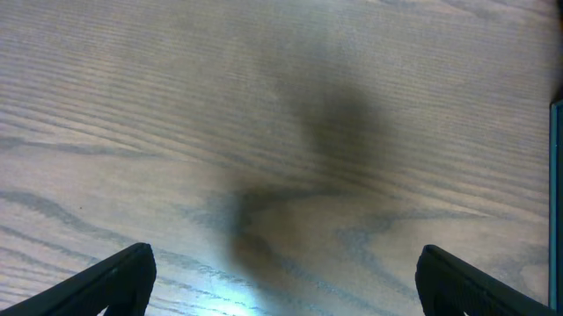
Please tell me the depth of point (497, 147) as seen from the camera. 22.3 centimetres
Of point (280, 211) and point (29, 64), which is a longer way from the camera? Point (29, 64)
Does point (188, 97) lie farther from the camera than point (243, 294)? Yep
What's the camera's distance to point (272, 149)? 22.2 centimetres
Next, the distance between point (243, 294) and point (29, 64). 26.2 centimetres
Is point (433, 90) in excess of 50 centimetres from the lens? Nope
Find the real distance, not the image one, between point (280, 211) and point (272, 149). 4.8 centimetres
